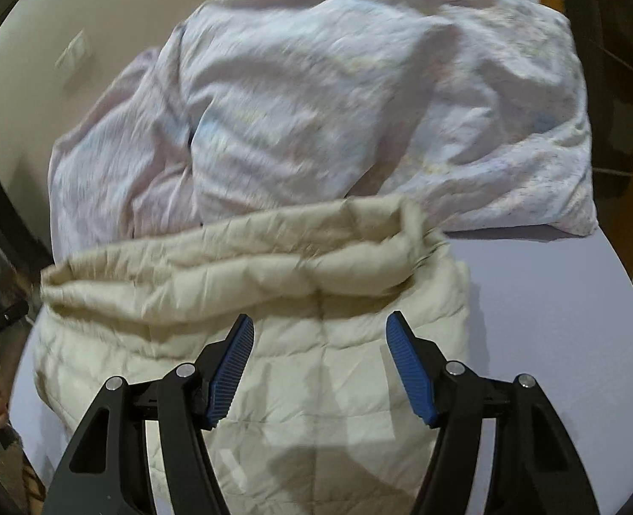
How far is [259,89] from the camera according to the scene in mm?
249

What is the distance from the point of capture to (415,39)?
0.560 ft

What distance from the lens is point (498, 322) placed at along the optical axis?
20.0 cm

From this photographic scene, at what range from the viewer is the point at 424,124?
0.234 meters

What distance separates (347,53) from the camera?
7.54 inches

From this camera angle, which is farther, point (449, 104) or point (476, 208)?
point (476, 208)

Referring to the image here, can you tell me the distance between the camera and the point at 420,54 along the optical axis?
179 millimetres

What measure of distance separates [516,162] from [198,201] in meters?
0.397

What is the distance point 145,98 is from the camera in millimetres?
290

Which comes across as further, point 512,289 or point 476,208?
point 476,208

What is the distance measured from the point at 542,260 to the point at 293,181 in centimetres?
31.4

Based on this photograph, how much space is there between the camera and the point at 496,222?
25.0cm

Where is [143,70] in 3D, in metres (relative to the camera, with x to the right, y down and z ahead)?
(-0.297, -0.315, 0.287)

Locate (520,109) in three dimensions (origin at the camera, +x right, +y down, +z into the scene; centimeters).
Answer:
(22.7, -16.3, 19.0)

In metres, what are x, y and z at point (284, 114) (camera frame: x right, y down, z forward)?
(-0.035, -0.153, 0.251)

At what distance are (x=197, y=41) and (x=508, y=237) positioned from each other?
0.489 m

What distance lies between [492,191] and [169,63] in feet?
1.529

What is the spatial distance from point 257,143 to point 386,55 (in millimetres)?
168

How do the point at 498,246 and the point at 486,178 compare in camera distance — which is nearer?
the point at 486,178

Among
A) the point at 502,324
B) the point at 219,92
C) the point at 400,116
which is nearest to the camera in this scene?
the point at 502,324

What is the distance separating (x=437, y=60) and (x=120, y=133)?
1.530 ft

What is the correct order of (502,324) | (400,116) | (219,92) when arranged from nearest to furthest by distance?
1. (502,324)
2. (400,116)
3. (219,92)

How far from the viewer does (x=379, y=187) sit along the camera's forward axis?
0.927 feet
